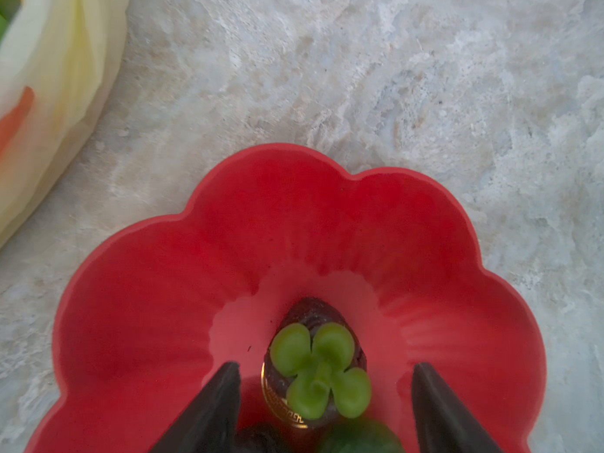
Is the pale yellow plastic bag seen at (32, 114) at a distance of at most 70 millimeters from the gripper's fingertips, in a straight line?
No
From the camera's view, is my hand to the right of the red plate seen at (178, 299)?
Yes
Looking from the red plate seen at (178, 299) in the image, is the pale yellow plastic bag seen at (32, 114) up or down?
Up
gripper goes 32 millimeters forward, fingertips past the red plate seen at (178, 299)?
No
